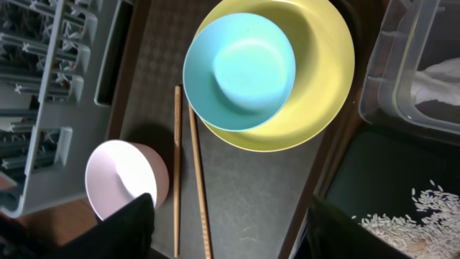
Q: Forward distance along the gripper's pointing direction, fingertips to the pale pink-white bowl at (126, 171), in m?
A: 0.218 m forward.
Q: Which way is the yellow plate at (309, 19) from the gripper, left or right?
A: My answer: right.
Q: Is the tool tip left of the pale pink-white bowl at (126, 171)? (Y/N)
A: N
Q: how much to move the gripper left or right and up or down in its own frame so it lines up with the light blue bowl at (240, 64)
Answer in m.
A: Move 0.014 m right and 0.024 m up.
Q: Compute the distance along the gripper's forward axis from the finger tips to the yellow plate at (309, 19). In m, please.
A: About 0.210 m, forward only.
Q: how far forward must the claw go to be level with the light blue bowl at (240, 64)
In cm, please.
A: It's 21.8 cm.
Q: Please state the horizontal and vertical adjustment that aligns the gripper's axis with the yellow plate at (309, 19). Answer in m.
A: Move 0.088 m right and 0.075 m up.
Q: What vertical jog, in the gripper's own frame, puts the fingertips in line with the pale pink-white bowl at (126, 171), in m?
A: Go 0.132 m down.
